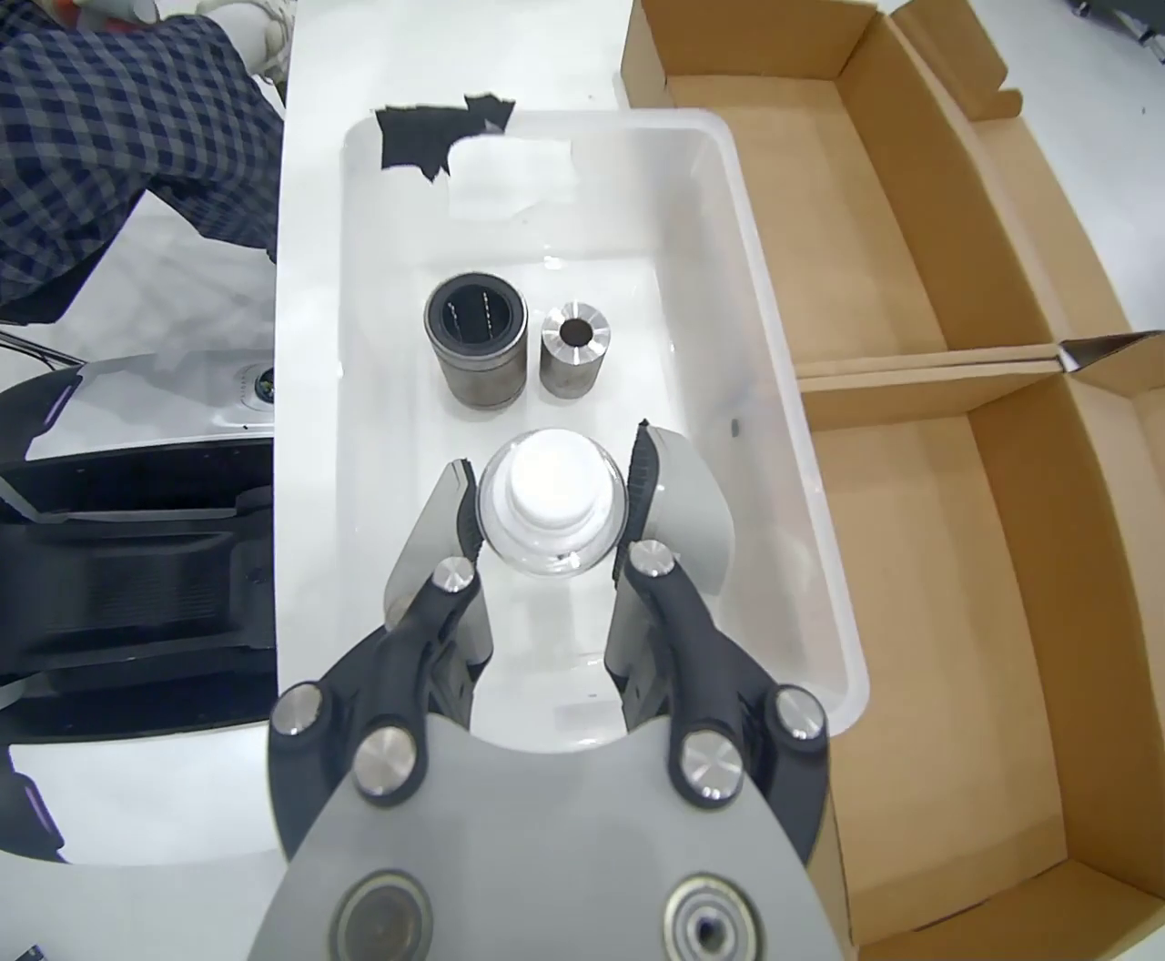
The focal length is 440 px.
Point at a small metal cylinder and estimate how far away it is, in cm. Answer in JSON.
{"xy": [572, 350], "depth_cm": 23.5}
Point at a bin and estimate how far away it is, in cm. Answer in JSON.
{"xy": [757, 273], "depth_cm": 20.0}
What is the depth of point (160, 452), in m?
0.466
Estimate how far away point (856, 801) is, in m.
0.237
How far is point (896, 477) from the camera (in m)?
0.284
